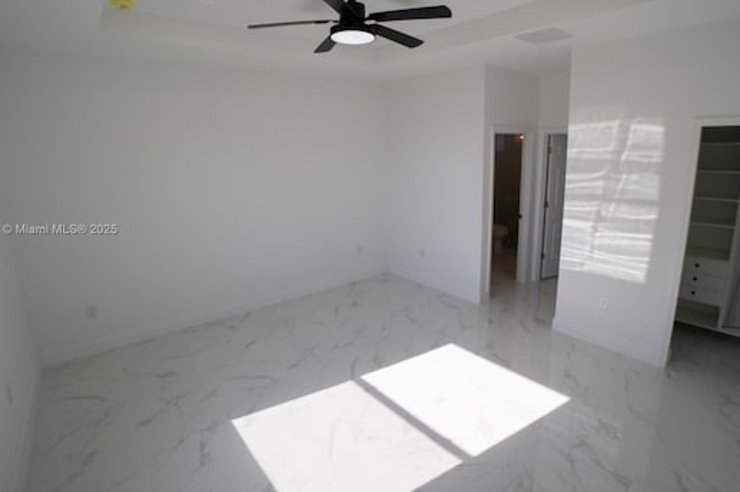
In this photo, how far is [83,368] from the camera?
12.1 ft

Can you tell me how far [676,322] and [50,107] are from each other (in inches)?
240

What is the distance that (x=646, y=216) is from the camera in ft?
10.7

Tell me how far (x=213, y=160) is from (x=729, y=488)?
475 centimetres

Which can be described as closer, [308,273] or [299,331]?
[299,331]

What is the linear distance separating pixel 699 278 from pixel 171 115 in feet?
17.4

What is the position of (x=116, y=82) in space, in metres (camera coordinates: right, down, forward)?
(-2.24, -1.46, 3.67)

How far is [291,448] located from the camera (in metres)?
2.66

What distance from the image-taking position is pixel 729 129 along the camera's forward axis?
3655mm

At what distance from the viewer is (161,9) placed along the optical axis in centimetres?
307

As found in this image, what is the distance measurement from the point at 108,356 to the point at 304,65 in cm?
336

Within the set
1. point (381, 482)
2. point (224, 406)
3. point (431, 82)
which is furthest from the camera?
point (431, 82)

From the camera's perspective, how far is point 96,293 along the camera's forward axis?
12.8 feet

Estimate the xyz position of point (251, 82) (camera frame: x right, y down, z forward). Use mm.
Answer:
(-1262, -1767, 4355)

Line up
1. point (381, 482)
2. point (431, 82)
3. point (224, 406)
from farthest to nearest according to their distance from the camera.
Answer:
point (431, 82) → point (224, 406) → point (381, 482)

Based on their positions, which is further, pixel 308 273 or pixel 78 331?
pixel 308 273

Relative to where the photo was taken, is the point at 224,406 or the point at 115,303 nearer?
the point at 224,406

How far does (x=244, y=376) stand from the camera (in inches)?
137

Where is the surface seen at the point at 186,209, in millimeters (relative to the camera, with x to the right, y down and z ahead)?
(-1861, -383, 4246)

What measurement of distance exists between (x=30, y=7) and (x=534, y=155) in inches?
192

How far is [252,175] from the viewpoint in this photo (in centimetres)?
458

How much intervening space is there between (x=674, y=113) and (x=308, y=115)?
3655mm

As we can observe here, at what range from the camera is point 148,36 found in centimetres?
320
